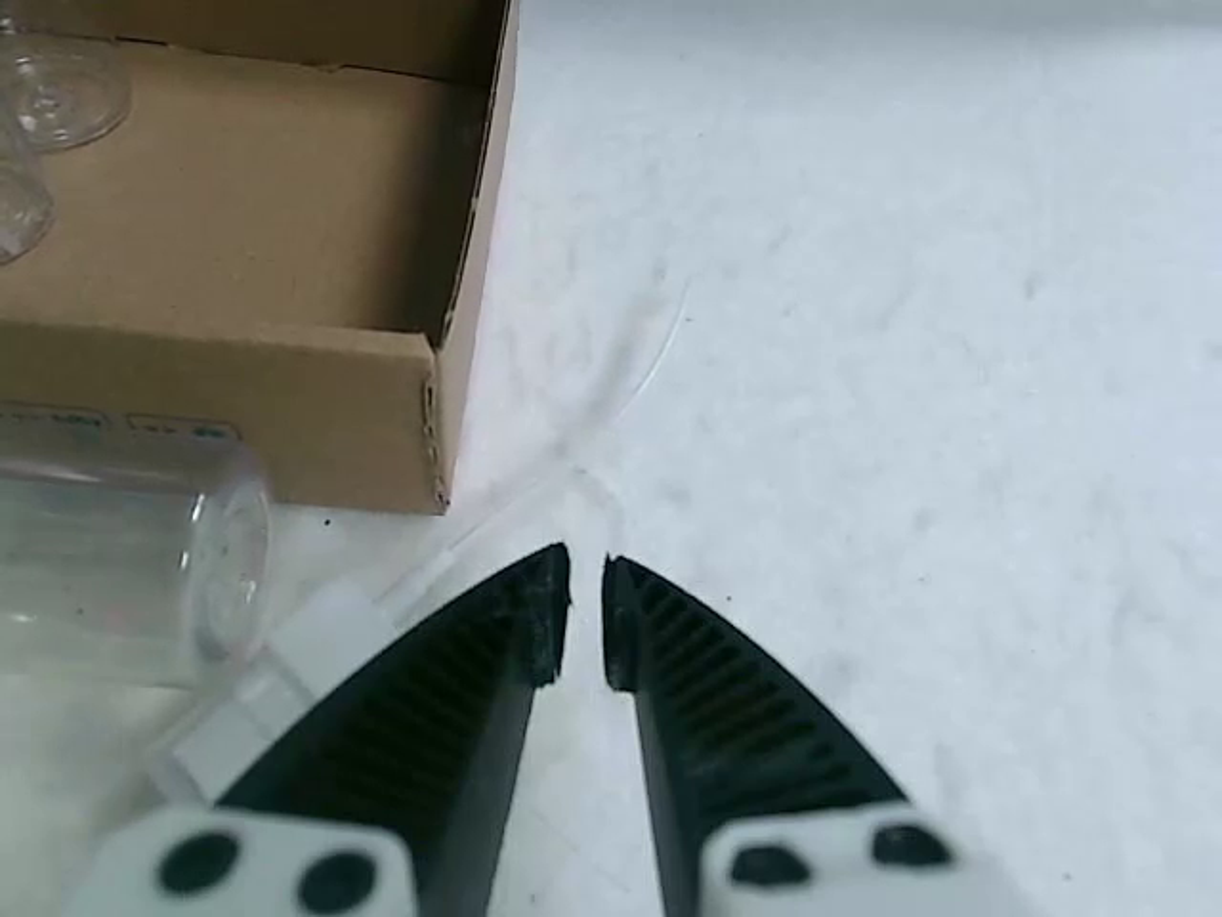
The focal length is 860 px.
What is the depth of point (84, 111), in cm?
22.7
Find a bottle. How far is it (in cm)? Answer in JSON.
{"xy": [113, 574], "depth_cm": 13.5}
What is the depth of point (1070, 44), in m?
0.323
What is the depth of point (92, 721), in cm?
15.3
